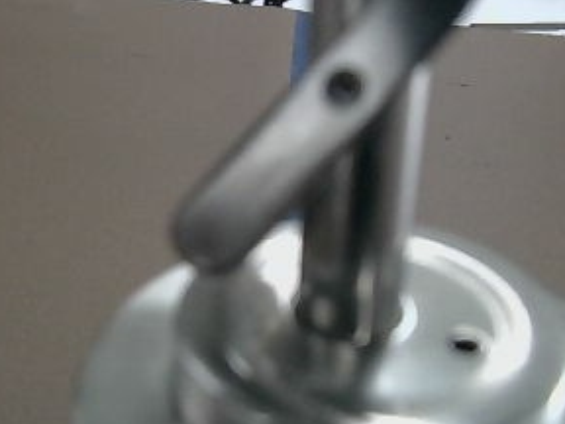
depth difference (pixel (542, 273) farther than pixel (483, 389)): 0.26 metres.
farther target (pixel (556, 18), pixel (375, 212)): Pixel (556, 18).
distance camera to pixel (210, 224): 0.12 metres.
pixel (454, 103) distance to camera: 0.50 metres.
